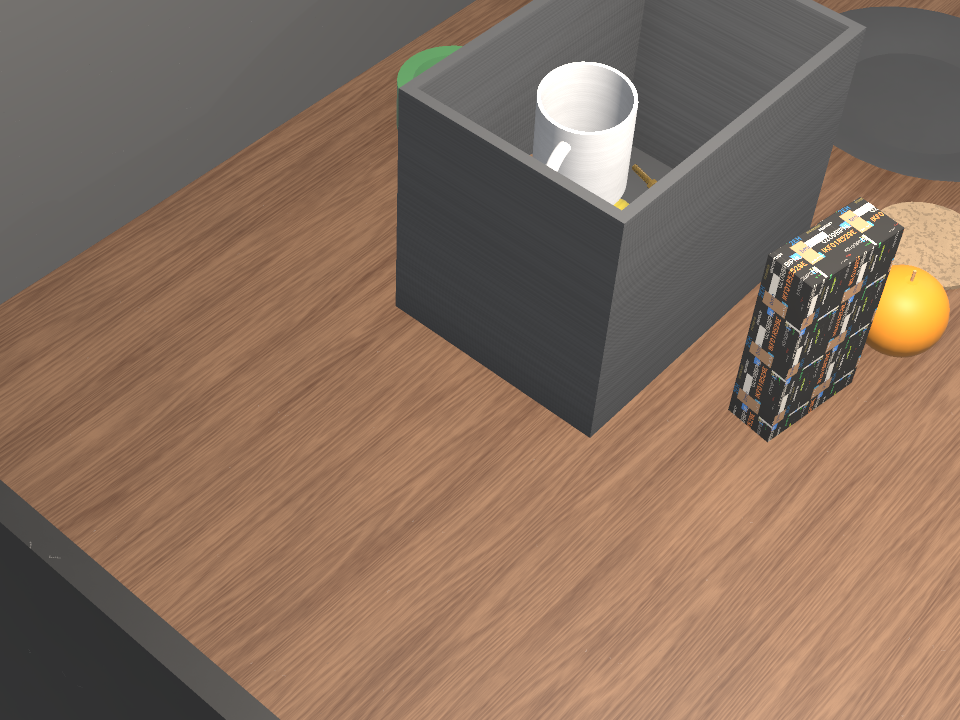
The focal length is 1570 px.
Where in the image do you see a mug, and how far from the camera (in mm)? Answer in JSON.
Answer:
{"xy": [587, 110], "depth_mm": 1192}

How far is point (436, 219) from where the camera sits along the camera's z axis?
3.812ft

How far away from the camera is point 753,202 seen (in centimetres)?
119.1

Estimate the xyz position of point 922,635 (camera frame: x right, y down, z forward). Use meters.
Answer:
(0.304, 0.190, 1.082)

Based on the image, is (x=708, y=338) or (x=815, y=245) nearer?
(x=815, y=245)

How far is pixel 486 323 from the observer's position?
3.915 feet

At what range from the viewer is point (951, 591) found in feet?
3.63

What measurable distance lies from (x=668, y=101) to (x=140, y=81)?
51.2cm

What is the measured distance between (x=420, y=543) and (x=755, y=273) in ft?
1.23

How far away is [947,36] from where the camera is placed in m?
1.53

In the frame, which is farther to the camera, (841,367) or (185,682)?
(841,367)

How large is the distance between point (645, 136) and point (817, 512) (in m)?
0.41

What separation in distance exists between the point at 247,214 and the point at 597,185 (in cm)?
33.1

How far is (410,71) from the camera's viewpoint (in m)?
1.40

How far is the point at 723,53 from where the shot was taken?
127.9cm

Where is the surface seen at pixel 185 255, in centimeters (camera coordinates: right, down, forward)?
(-24.2, -8.6, 129.4)

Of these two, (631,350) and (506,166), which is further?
(631,350)

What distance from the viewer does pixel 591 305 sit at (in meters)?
1.09
